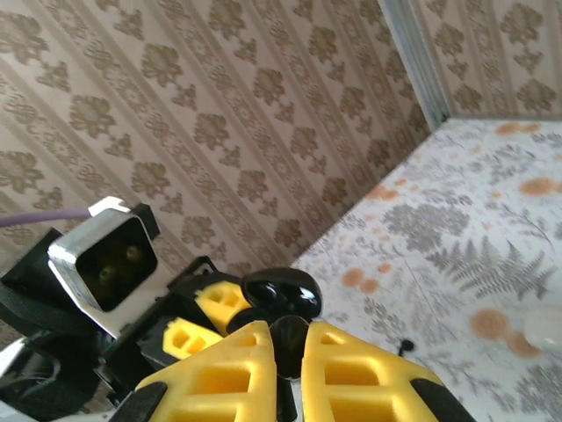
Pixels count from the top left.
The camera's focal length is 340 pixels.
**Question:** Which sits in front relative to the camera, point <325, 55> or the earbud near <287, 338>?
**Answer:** the earbud near <287, 338>

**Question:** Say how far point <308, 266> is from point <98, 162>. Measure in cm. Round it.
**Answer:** 41cm

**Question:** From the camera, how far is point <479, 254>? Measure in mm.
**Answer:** 472mm

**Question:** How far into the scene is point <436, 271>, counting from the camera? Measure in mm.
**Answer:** 490mm

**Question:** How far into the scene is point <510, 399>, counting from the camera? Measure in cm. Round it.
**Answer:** 33cm

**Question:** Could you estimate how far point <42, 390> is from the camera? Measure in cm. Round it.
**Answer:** 26cm

